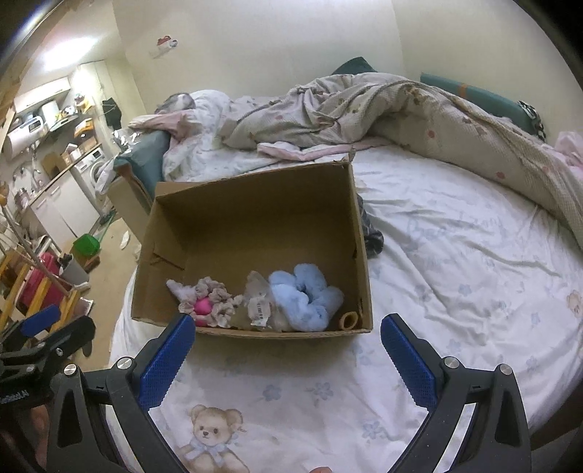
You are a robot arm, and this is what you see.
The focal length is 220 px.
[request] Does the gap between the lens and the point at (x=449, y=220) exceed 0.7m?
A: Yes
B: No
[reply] B
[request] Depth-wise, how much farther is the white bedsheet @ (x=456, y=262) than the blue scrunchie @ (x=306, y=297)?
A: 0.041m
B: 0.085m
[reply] A
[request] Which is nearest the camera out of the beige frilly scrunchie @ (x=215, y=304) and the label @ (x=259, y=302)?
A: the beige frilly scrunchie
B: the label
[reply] B
